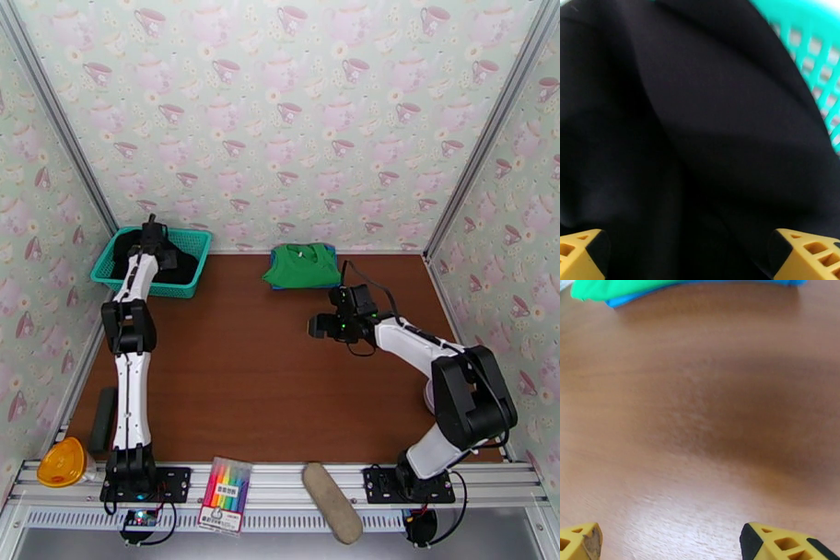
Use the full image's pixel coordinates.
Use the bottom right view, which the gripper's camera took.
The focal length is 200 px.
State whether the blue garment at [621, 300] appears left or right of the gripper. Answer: I'm going with left.
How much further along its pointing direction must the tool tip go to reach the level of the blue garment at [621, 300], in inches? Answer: Looks like 7.4 in.
